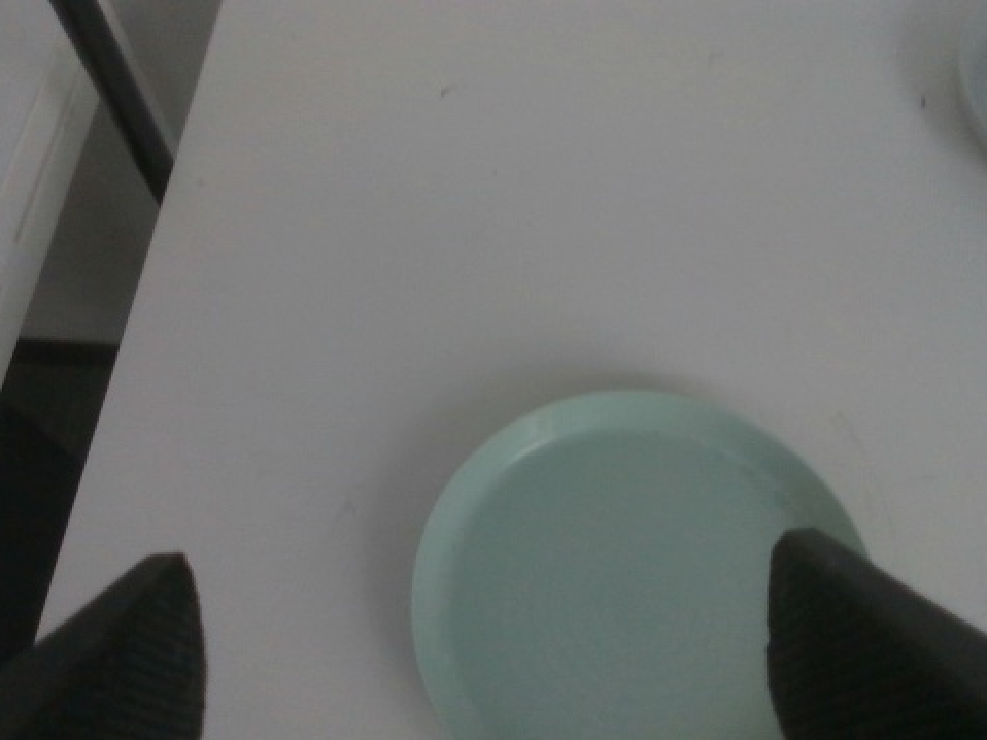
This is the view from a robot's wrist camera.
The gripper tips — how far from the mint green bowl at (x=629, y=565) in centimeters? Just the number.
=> 27.4
